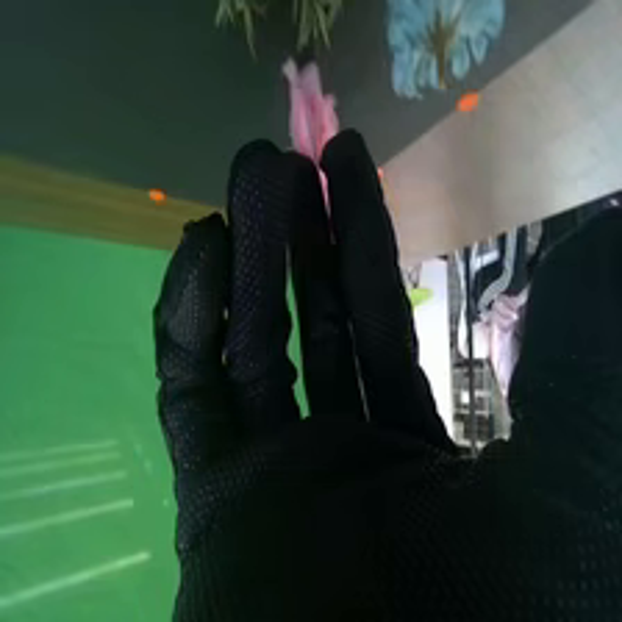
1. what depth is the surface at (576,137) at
8.7 inches
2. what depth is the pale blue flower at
4.8 inches
